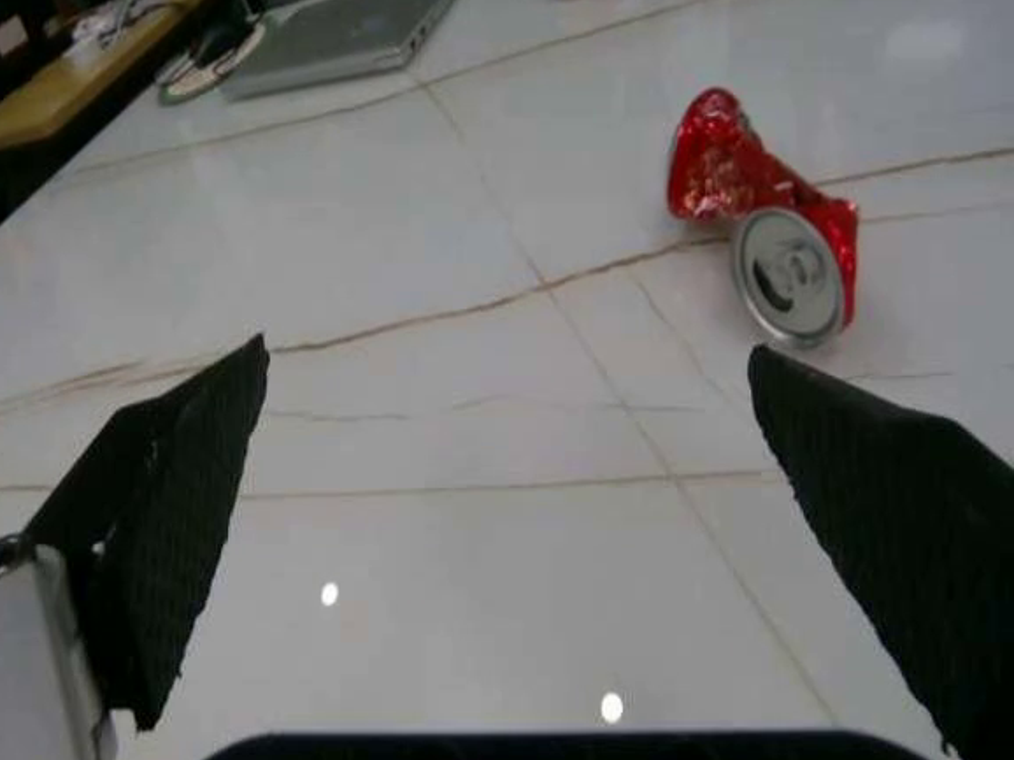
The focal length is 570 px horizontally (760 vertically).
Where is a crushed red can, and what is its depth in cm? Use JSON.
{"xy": [793, 250], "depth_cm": 24.0}
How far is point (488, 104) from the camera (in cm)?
50.3
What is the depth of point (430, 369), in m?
0.338
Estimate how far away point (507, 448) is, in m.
0.286
